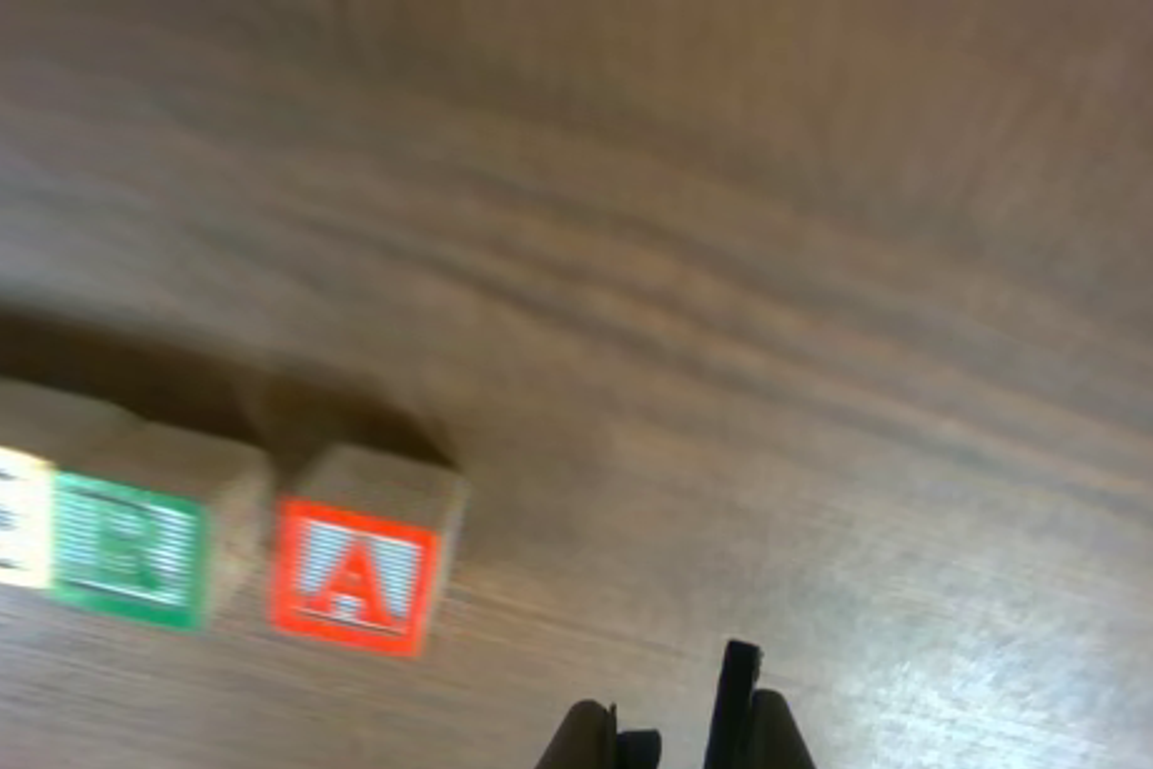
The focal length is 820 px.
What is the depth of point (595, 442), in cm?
18.1
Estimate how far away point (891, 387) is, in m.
0.178
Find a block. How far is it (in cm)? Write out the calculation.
Position in the image: (372, 512)
Opposite edges: (340, 643), (386, 453)
Apparent size = √((386 - 340)² + (643 - 453)²) = 195 px
Actual size ≈ 4.1 cm
Distance = focal length × actual size / apparent size = 820 × 4.1 / 195 = 17.2 cm
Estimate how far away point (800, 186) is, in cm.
16.3
